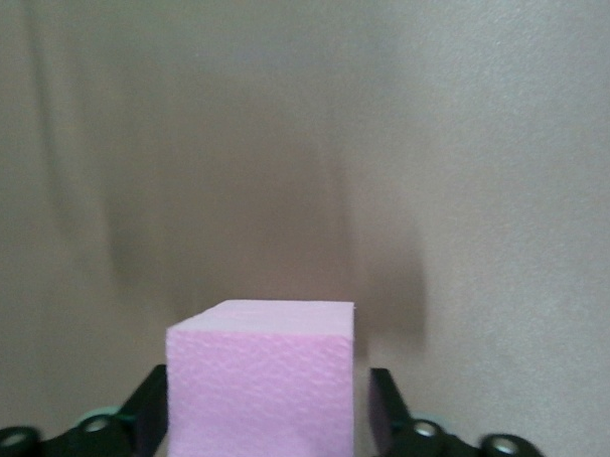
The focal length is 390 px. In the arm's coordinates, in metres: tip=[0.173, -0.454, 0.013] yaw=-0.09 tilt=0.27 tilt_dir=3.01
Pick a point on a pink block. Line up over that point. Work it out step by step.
Pink block: at (261, 367)
Going straight down, the gripper lands at: (272, 393)
Error right in the picture: about 0.013 m, ignoring height (the point only appears left of the landing spot because of the viewpoint)
Error up in the picture: about 0.030 m
Picture right, in the arm's axes = (cos(yaw), sin(yaw)) = (cos(-0.09), sin(-0.09)) = (0.996, -0.090)
Picture up, in the arm's axes = (-sin(yaw), cos(yaw)) = (0.090, 0.996)
Move = error right * picture right + error up * picture up = 0.013 * (0.996, -0.090) + 0.030 * (0.090, 0.996) = (0.016, 0.029) m
Target = tip + move = (0.173, -0.454) + (0.016, 0.029) = (0.189, -0.425) m
Length of the move = sqrt(0.016^2 + 0.029^2) = 0.033 m
Lined up before the move (within 0.02 m)? 0.033 >= 0.02, so no
